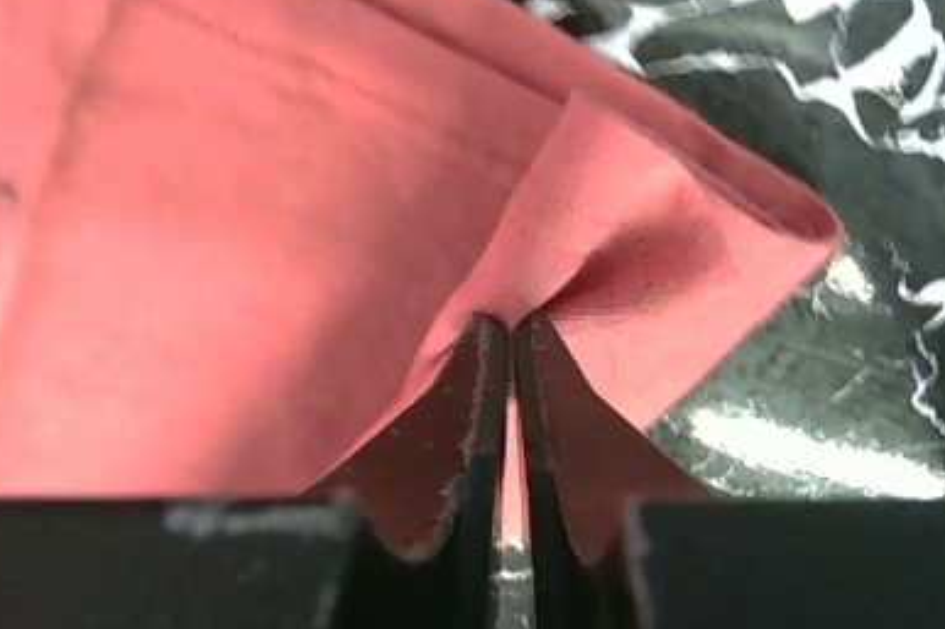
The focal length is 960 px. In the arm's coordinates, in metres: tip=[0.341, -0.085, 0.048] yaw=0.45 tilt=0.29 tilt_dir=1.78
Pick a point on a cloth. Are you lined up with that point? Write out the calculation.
Cloth: pixel (138, 167)
Spot straight below the gripper: (505, 288)
Error right in the picture ≈ -0.062 m
Error up in the picture ≈ 0.014 m
Picture right, in the arm's axes = (cos(yaw), sin(yaw)) = (cos(0.45), sin(0.45)) = (0.900, 0.435)
Picture up, in the arm's axes = (-sin(yaw), cos(yaw)) = (-0.435, 0.900)
Move = error right · picture right + error up · picture up = -0.062 · (0.900, 0.435) + 0.014 · (-0.435, 0.900) = (-0.062, -0.014) m
Target = tip + move = (0.341, -0.085) + (-0.062, -0.014) = (0.279, -0.099) m
Distance to move = √((-0.062)² + (-0.014)²) = 0.064 m
Lined up (within 0.02 m)? 0.064 ≥ 0.02, so no
